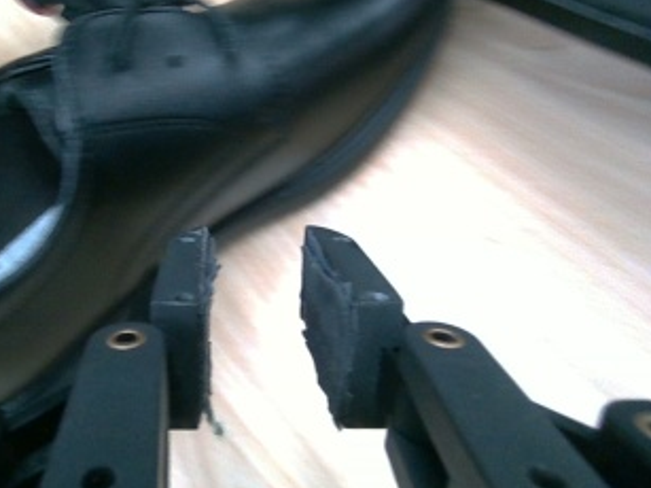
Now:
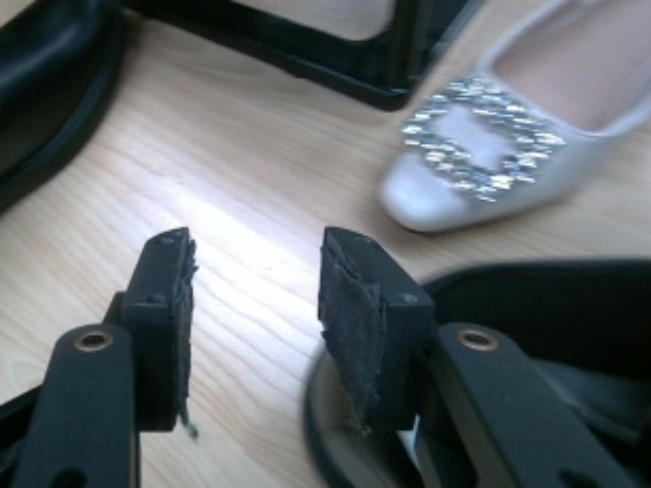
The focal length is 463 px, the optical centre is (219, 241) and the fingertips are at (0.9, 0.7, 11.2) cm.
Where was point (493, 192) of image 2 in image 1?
out of view
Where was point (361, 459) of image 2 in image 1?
out of view
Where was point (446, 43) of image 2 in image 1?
out of view
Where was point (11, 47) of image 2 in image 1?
[316, 6]
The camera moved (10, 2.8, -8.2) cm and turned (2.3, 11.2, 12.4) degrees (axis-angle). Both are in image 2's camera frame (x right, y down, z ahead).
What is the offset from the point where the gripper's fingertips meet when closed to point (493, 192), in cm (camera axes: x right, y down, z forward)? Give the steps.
Same point in image 1: out of view, so can't triangulate
Estimated depth ≈ 19.5 cm
Right of the camera = (x - centre x) · depth / focal length = (493 - 219) · 19.5 / 463 = 11.5 cm
Down from the camera = (y - centre y) · depth / focal length = (192 - 241) · 19.5 / 463 = -2.1 cm
Offset = (right, down, depth) - fingertips = (11.5, -2.1, 19.5) - (0.9, 0.7, 11.2) = (10.6, -2.8, 8.3) cm
Between the fingers? no
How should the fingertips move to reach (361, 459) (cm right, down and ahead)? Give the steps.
Same point in image 1: out of view, so can't triangulate
Estimated depth ≈ 18.0 cm
Right of the camera = (x - centre x) · depth / focal length = (361 - 219) · 18.0 / 463 = 5.5 cm
Down from the camera = (y - centre y) · depth / focal length = (459 - 241) · 18.0 / 463 = 8.5 cm
Offset = (right, down, depth) - fingertips = (5.5, 8.5, 18.0) - (0.9, 0.7, 11.2) = (4.6, 7.8, 6.8) cm
Between the fingers? no
